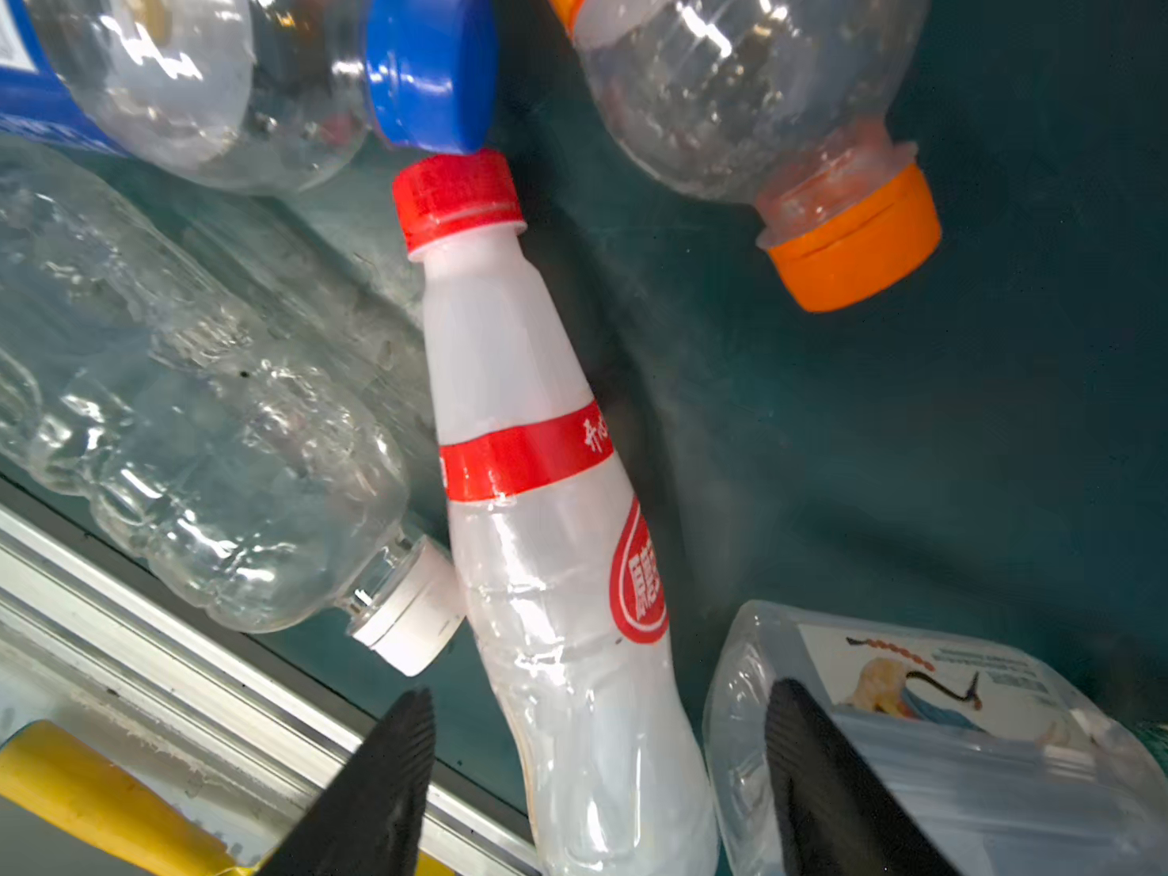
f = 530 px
Estimate how far from the lens the orange cap located at <880, 238> is. Tell me briefly.
Answer: The distance from the camera to the orange cap located at <880, 238> is 9.9 cm.
how far away is the white bottle located at <548, 525> from the camera in this shot
Tell me briefly.
Answer: In this image, the depth of the white bottle located at <548, 525> is roughly 12.7 cm.
What's the grasp width for the orange cap located at <880, 238>? Tell me briefly.
Answer: Edge to edge, the orange cap located at <880, 238> spans 1.6 cm.
